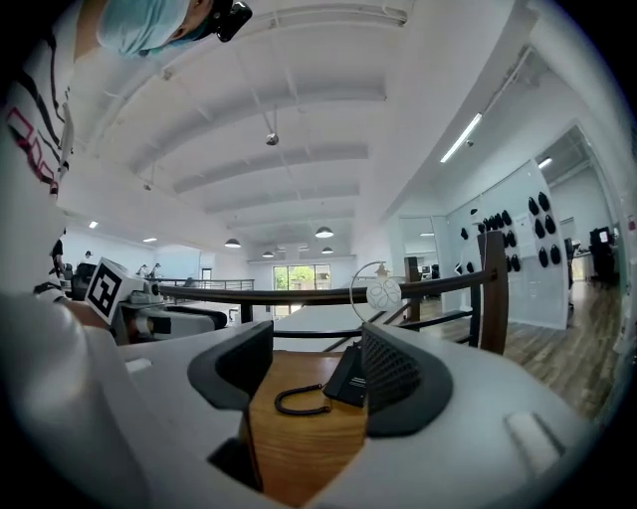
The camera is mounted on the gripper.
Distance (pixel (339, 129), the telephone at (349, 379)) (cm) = 357.0
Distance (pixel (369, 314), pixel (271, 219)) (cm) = 493.0
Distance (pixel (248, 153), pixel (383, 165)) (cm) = 297.2
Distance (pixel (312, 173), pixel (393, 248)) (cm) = 285.6
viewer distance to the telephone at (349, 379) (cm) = 36.6
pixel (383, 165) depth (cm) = 243.8
